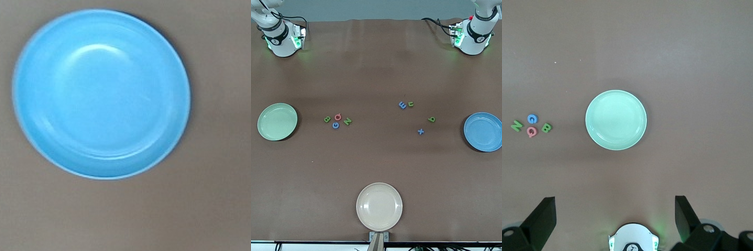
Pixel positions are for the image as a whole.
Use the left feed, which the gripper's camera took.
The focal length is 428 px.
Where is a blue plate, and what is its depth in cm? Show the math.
Position in the image: (101, 91)
Endpoints: (12, 94), (190, 94)
Size in pixels = 190 - 12 = 178 px
Actual size ≈ 20.1 cm
Distance = focal length * actual size / size in pixels = 428 * 20.1 / 178 = 48.3 cm
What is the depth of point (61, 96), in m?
0.51
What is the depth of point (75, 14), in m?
0.45
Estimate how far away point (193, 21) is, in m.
0.49
